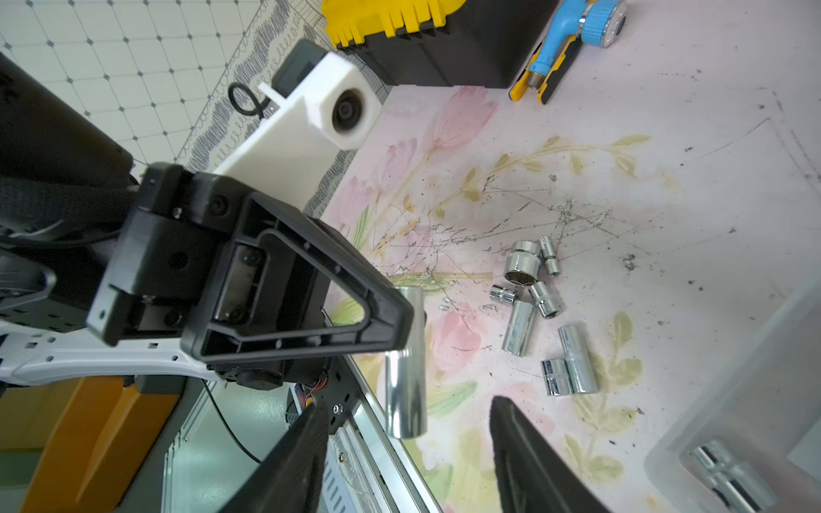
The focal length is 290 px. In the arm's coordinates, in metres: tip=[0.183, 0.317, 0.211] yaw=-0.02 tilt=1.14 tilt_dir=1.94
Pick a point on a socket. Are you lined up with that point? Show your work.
Socket: at (403, 390)
Spot straight below the gripper: (411, 414)
Error right in the picture ≈ -0.001 m
Error up in the picture ≈ 0.007 m
Picture right, in the arm's axes = (cos(yaw), sin(yaw)) = (cos(-0.02), sin(-0.02)) = (1.000, -0.020)
Picture up, in the arm's axes = (-sin(yaw), cos(yaw)) = (0.020, 1.000)
Move = error right × picture right + error up × picture up = -0.001 × (1.000, -0.020) + 0.007 × (0.020, 1.000) = (-0.001, 0.007) m
New position = tip + move = (0.183, 0.317) + (-0.001, 0.007) = (0.182, 0.324) m
Length of the move = √((-0.001)² + 0.007²) = 0.007 m
Lined up (within 0.02 m)? 0.007 < 0.02, so yes
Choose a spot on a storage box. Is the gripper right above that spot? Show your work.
Storage box: at (728, 399)
Spot straight below the gripper: (411, 414)
Error right in the picture ≈ 0.098 m
Error up in the picture ≈ 0.013 m
Picture right, in the arm's axes = (cos(yaw), sin(yaw)) = (cos(-0.02), sin(-0.02)) = (1.000, -0.020)
Picture up, in the arm's axes = (-sin(yaw), cos(yaw)) = (0.020, 1.000)
Move = error right × picture right + error up × picture up = 0.098 × (1.000, -0.020) + 0.013 × (0.020, 1.000) = (0.098, 0.011) m
New position = tip + move = (0.183, 0.317) + (0.098, 0.011) = (0.281, 0.328) m
Length of the move = √(0.098² + 0.011²) = 0.099 m
Lined up (within 0.02 m)? 0.099 ≥ 0.02, so no
